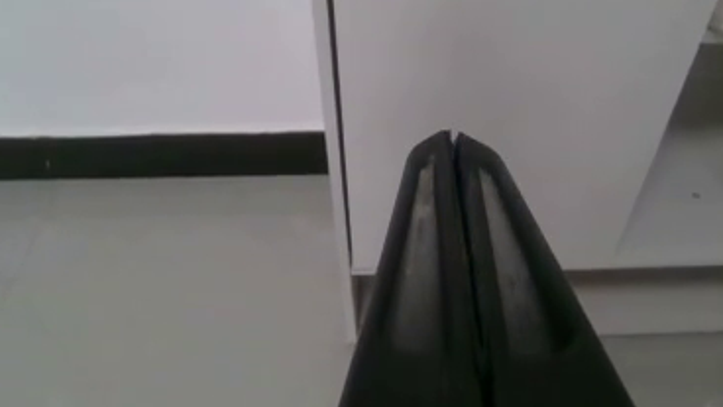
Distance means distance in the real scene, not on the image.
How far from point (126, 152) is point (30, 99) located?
9.7 centimetres

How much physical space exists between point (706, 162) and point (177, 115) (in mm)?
487

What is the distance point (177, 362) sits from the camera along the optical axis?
563 millimetres

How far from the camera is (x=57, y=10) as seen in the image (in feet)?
1.804

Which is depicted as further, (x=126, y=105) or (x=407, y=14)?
(x=126, y=105)

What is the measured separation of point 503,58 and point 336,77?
90 mm

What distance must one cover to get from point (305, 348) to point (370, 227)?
0.597ft

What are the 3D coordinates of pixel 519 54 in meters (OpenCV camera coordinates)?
(0.083, -0.079, 0.331)

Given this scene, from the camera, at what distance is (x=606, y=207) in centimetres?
42.7

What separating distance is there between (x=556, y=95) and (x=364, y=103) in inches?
4.26

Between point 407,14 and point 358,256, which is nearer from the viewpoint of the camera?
point 407,14

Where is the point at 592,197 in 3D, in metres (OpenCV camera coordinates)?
(0.153, -0.004, 0.418)

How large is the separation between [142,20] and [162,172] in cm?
16.7

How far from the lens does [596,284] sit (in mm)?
580

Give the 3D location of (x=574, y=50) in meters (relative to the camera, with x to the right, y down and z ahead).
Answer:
(0.112, -0.081, 0.330)

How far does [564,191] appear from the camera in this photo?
1.356 ft

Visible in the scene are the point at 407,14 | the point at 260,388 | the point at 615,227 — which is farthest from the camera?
the point at 260,388

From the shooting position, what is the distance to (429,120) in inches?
14.31

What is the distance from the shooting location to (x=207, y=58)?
0.581 metres

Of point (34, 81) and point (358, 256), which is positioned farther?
point (34, 81)

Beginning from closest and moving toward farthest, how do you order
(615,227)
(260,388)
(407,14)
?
(407,14) → (615,227) → (260,388)

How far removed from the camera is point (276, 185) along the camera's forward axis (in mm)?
668

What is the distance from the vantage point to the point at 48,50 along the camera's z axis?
1.895 feet
